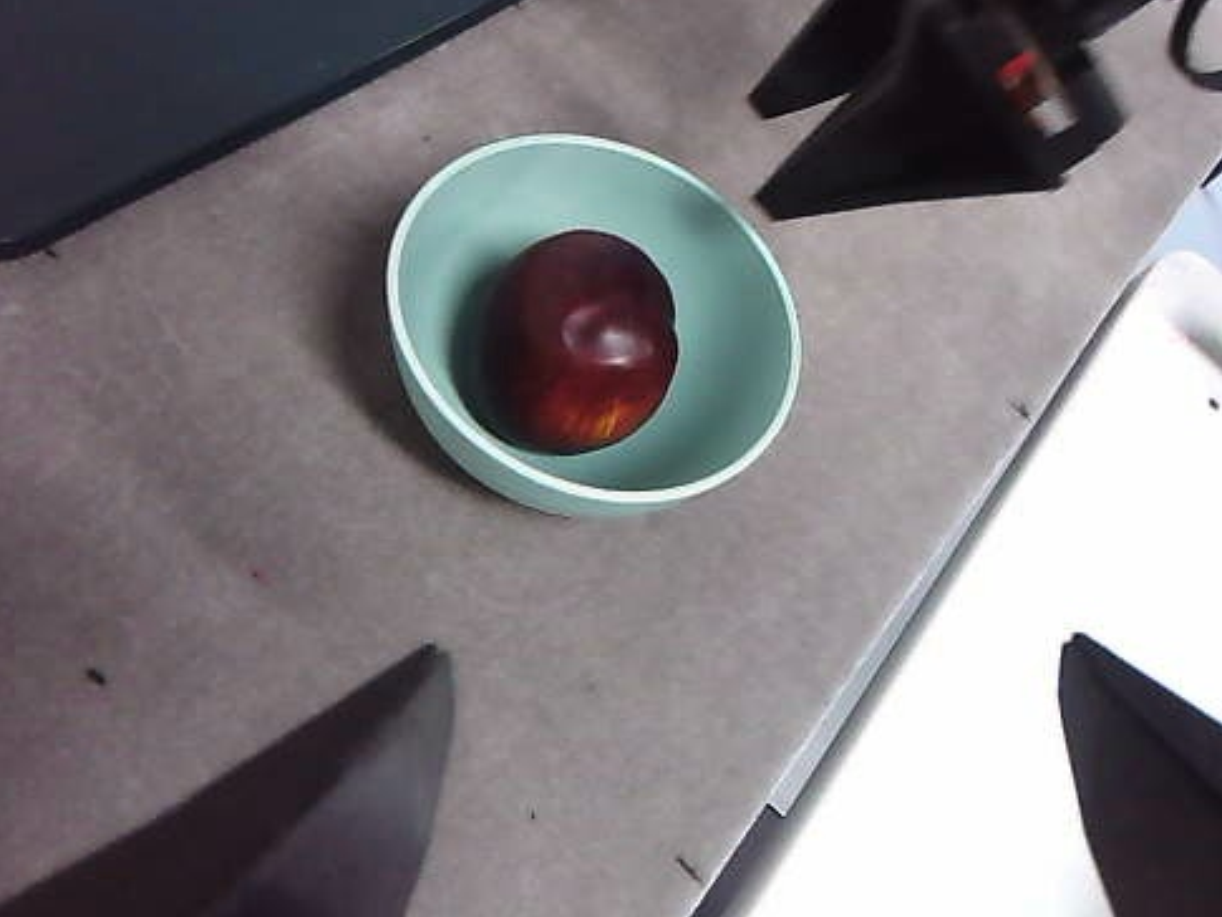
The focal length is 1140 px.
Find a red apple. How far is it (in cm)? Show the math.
Position in the image: (580, 346)
Opposite edges: (579, 230), (579, 452)
Size in pixels = 452 − 230 = 222 px
True size ≈ 6.5 cm
Depth = focal length × true size / size in pixels = 1140 × 6.5 / 222 = 33.4 cm
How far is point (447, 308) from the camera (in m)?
0.351
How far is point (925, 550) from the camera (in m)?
0.400
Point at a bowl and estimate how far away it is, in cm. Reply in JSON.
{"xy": [515, 192], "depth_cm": 35.6}
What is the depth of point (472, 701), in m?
0.314
